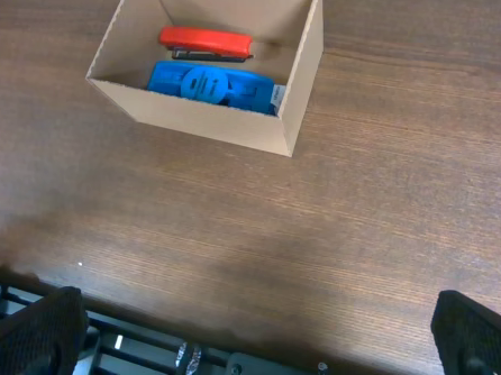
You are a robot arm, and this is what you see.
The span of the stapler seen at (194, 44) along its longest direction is 0.103 m.
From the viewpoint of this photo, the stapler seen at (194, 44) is 0.404 m away.
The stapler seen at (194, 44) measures 0.033 m across.
